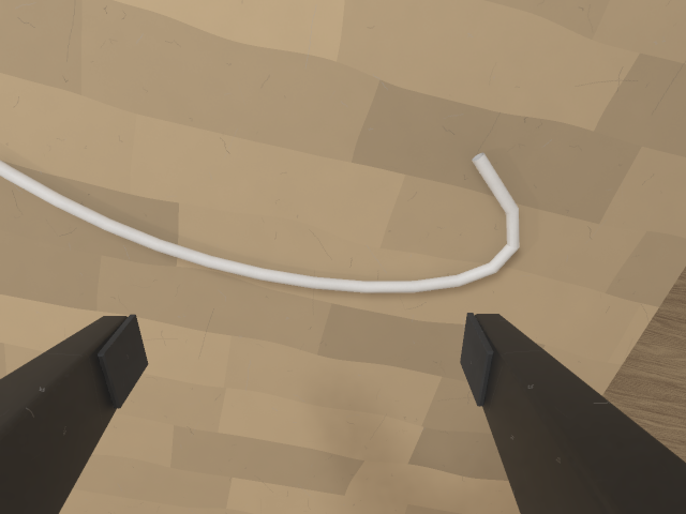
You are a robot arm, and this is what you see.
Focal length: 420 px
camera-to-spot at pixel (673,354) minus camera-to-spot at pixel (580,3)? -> about 106.6 cm
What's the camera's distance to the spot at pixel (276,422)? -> about 24.9 cm
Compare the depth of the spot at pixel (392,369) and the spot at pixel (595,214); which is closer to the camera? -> the spot at pixel (595,214)
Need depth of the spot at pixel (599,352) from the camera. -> about 22.6 cm
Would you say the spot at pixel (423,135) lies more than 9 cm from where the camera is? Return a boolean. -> true
